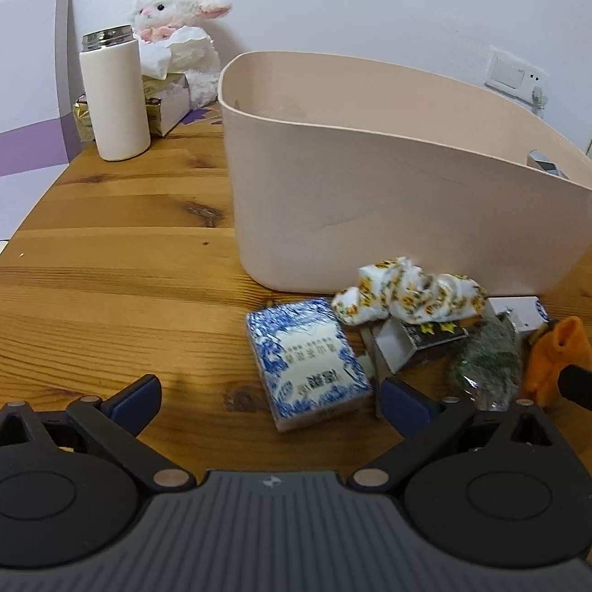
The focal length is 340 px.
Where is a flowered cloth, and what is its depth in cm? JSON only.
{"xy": [396, 288], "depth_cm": 15.0}
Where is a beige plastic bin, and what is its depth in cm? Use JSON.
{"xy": [356, 163], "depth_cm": 13.0}
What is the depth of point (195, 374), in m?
0.18
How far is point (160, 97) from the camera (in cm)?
34.0
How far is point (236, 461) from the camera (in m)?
0.15
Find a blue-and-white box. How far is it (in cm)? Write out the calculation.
Location: (310, 370)
Edge pixels: (260, 374), (350, 347)
Apparent size = √((350 - 260)² + (374 - 347)²) = 94 px
Actual size ≈ 4.7 cm
Distance = focal length · actual size / apparent size = 340 · 4.7 / 94 = 17.0 cm
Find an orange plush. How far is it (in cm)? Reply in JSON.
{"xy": [553, 344], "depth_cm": 15.1}
